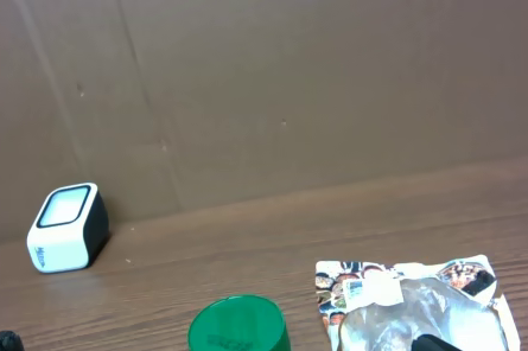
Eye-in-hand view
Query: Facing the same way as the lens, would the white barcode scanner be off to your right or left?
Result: left
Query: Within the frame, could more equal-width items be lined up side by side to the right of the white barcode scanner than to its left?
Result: yes
